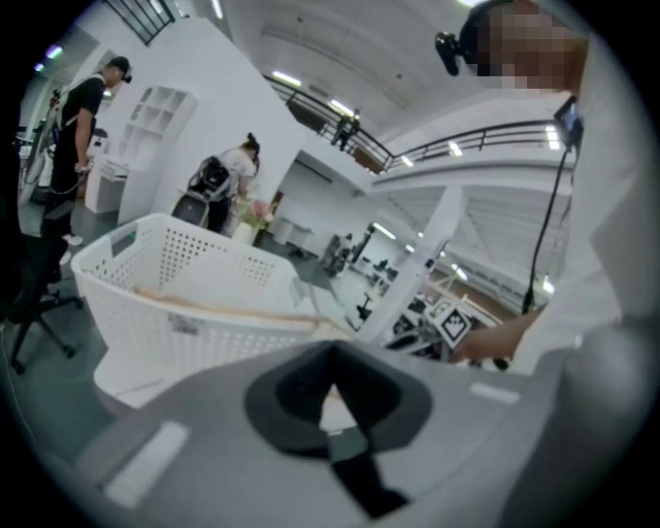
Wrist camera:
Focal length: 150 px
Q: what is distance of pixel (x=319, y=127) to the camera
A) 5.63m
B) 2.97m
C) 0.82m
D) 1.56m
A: B
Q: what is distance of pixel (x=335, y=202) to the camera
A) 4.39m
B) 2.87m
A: A
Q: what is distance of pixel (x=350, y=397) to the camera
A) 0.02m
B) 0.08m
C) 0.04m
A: B
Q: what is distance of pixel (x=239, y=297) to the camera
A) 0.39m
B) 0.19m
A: A
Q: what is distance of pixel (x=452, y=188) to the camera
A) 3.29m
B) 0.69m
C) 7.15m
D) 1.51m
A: D
